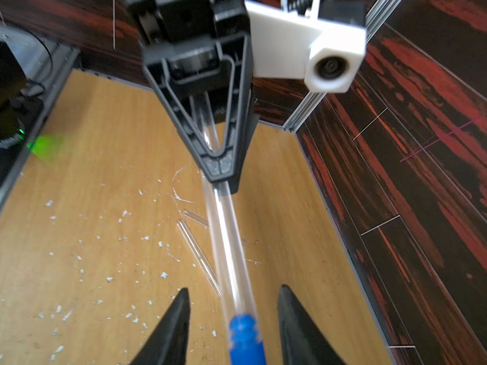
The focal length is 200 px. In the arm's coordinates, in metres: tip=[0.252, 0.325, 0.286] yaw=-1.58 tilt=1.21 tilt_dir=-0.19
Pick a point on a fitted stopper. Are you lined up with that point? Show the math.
Fitted stopper: pixel (245, 334)
Spot straight below the gripper: (230, 297)
Gap right in the picture ≈ 0.008 m
Gap up in the picture ≈ -0.013 m
Picture right, in the arm's axes = (cos(yaw), sin(yaw)) = (cos(-1.58), sin(-1.58)) = (-0.009, -1.000)
Picture up, in the arm's axes = (-sin(yaw), cos(yaw)) = (1.000, -0.009)
Move = gap right × picture right + gap up × picture up = 0.008 × (-0.009, -1.000) + (-0.013) × (1.000, -0.009) = (-0.013, -0.008) m
Target = tip + move = (0.252, 0.325) + (-0.013, -0.008) = (0.239, 0.317) m
Distance to move = √((-0.013)² + (-0.008)²) = 0.015 m
Lined up (within 0.02 m)? 0.015 < 0.02, so yes
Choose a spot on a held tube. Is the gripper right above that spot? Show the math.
Held tube: pixel (225, 240)
Spot straight below the gripper: (230, 297)
Gap right in the picture ≈ -0.005 m
Gap up in the picture ≈ 0.024 m
Picture right, in the arm's axes = (cos(yaw), sin(yaw)) = (cos(-1.58), sin(-1.58)) = (-0.009, -1.000)
Picture up, in the arm's axes = (-sin(yaw), cos(yaw)) = (1.000, -0.009)
Move = gap right × picture right + gap up × picture up = -0.005 × (-0.009, -1.000) + 0.024 × (1.000, -0.009) = (0.024, 0.005) m
Target = tip + move = (0.252, 0.325) + (0.024, 0.005) = (0.276, 0.330) m
Distance to move = √(0.024² + 0.005²) = 0.025 m
Lined up (within 0.02 m)? 0.025 ≥ 0.02, so no
